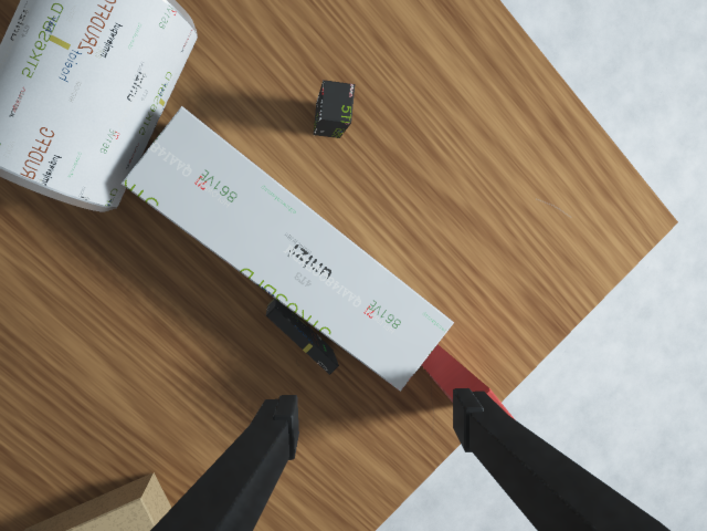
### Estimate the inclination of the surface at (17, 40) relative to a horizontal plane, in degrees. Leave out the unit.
33

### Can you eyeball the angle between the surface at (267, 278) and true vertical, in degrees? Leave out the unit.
90

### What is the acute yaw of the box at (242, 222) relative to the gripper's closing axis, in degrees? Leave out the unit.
40

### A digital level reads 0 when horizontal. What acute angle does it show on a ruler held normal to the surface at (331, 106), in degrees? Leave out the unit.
90

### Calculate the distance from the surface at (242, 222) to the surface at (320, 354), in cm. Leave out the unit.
9.0

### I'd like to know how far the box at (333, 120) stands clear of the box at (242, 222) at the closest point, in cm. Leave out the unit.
3.9

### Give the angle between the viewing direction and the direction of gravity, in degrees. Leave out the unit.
10

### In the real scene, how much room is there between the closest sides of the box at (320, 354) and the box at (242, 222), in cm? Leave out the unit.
0.7

